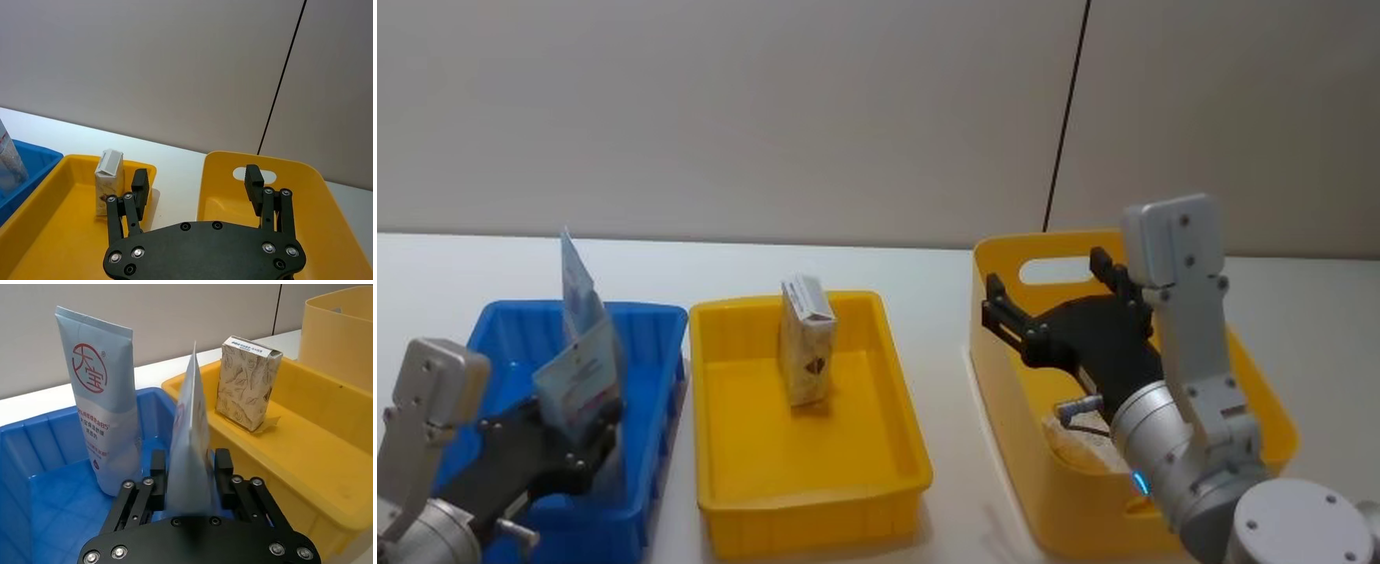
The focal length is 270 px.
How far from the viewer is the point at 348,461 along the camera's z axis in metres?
0.320

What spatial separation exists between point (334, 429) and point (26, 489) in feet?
1.222

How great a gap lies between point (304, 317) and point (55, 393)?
1.371ft

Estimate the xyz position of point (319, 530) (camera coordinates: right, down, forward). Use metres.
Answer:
(0.103, 0.083, 0.211)

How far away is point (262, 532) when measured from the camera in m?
0.117

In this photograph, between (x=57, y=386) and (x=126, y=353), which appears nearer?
(x=126, y=353)

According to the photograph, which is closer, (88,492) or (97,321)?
(97,321)

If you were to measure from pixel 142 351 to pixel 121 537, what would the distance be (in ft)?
1.443

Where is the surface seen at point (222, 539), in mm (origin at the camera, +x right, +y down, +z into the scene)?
(15, 48, 113)

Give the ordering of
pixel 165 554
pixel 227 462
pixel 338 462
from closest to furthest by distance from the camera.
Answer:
pixel 165 554, pixel 227 462, pixel 338 462

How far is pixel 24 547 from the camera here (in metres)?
0.224

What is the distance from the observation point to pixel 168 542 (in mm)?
111

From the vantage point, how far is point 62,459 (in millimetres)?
314

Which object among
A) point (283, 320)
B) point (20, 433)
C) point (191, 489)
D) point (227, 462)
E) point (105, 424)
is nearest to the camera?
point (191, 489)

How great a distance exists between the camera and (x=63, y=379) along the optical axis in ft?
1.494

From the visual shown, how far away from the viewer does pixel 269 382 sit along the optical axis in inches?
12.75

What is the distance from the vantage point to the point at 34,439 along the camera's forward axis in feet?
0.942

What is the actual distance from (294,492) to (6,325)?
41.4 cm

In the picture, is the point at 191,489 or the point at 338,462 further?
the point at 338,462

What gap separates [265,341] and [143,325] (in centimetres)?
29.4

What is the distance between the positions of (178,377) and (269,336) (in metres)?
0.418

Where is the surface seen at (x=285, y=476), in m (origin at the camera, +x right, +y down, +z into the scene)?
(0.079, 0.043, 0.220)

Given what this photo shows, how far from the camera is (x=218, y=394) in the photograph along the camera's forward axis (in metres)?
0.381
